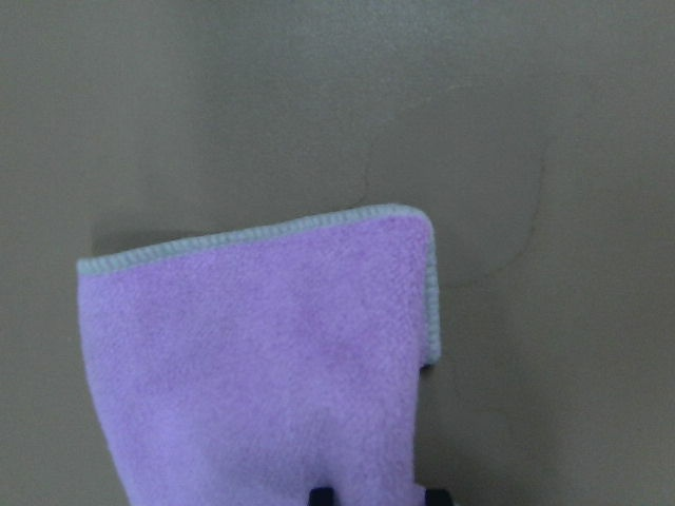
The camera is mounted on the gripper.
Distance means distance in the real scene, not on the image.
1. Work out how far the spot at [344, 260] is from the spot at [370, 373].
1.5 inches
2. Can you tell how far the spot at [344, 260] is from the camera?
6.5 inches
3. Estimate, in the real 3D scene, the distance from the spot at [12, 139] to the spot at [402, 256].
5.9 inches
